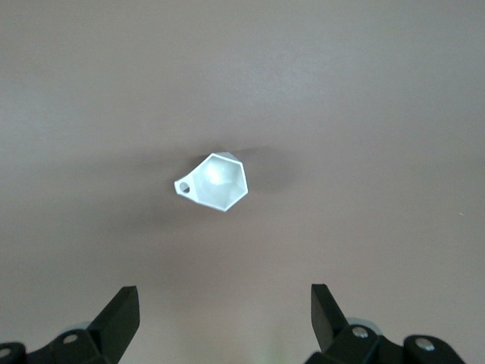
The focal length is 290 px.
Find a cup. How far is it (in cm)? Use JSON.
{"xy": [215, 180], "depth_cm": 50.6}
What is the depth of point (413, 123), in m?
0.50
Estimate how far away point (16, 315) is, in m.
0.59
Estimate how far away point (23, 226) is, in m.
0.55
